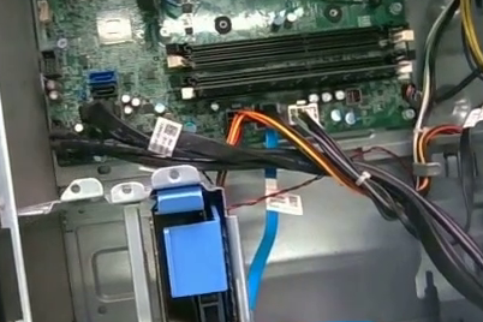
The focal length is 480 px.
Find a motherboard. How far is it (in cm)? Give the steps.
Pixel: (195, 5)
Endpoints: (36, 13), (404, 13)
Size in pixels = 404 - 36 = 368 px
Physical size ≈ 24.5 cm
Distance from the camera = focal length * physical size / size in pixels = 480 * 24.5 / 368 = 32.0 cm
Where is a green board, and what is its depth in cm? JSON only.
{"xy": [96, 29], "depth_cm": 31.0}
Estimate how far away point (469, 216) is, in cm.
25.6
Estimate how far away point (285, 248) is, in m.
0.340
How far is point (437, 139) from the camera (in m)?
0.296
